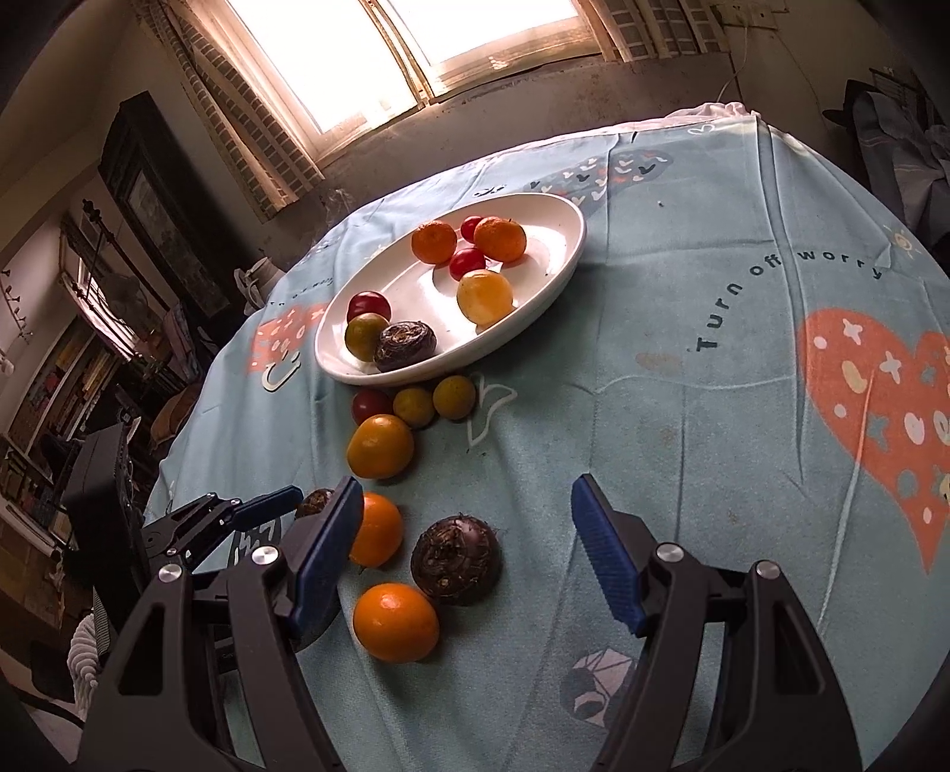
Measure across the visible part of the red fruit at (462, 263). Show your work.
Physical size ≈ 3.1 cm
Edge pixels: (448, 270), (482, 254)
Size in pixels = √((482 - 448)² + (270 - 254)²) = 38 px
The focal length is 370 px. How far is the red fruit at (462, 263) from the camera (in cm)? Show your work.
Distance from the camera = focal length × physical size / size in pixels = 370 × 3.1 / 38 = 30.2 cm
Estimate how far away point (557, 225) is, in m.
0.293
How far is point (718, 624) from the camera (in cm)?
8.8
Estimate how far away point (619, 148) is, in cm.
32.9
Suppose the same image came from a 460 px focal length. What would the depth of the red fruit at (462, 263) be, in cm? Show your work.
Distance from the camera = focal length × physical size / size in pixels = 460 × 3.1 / 38 = 37.5 cm
